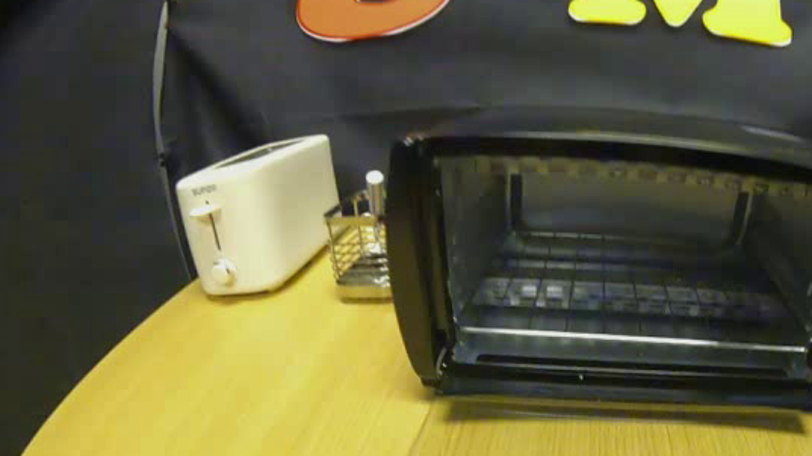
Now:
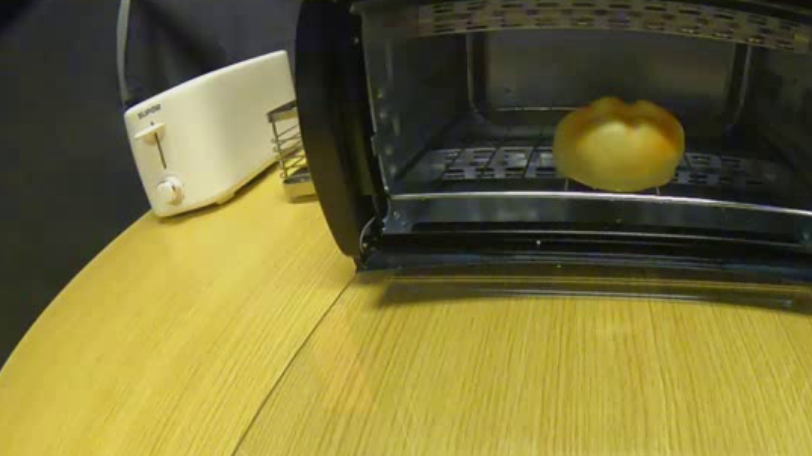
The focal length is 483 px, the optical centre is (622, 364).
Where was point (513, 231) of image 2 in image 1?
[560, 367]
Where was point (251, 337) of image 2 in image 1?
[332, 435]
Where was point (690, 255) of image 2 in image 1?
[700, 387]
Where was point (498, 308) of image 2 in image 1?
[548, 427]
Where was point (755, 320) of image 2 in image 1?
[750, 438]
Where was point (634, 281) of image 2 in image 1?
[655, 405]
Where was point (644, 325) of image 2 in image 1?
[664, 444]
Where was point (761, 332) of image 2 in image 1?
[754, 448]
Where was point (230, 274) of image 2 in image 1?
[296, 368]
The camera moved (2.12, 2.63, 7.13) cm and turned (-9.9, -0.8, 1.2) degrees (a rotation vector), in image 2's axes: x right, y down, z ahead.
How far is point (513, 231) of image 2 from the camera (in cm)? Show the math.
Match in image 1: (560, 367)
Lens distortion: too large to triangulate
Depth ~ 24.2 cm
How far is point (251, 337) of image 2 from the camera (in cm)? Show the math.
Match in image 1: (332, 435)
Lens distortion: too large to triangulate
Depth ~ 21.4 cm
